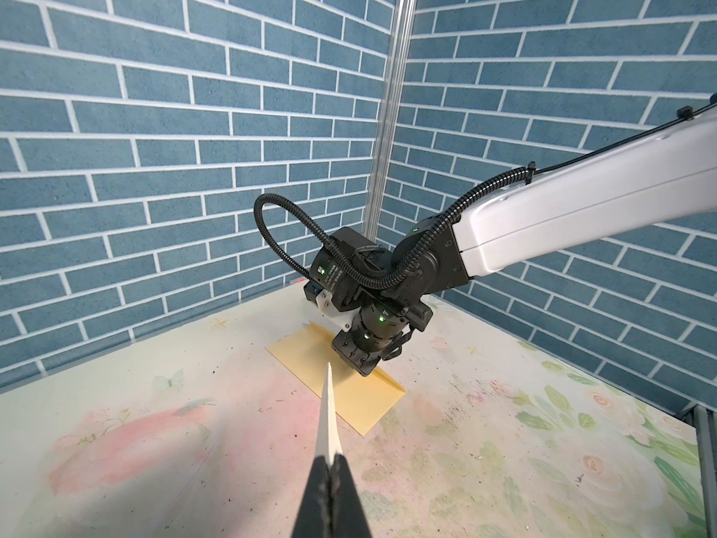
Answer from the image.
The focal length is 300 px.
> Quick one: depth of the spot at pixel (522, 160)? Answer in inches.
25.8 inches.
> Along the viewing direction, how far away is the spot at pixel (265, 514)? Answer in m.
Estimated at 0.297 meters.
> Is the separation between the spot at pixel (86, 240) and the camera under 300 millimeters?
Nope
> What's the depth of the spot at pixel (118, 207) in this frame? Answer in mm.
Close to 425 millimeters.
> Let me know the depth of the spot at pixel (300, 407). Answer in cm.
Somewhere near 42.0 centimeters.
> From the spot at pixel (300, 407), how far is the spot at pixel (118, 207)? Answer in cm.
roughly 39.0 centimeters
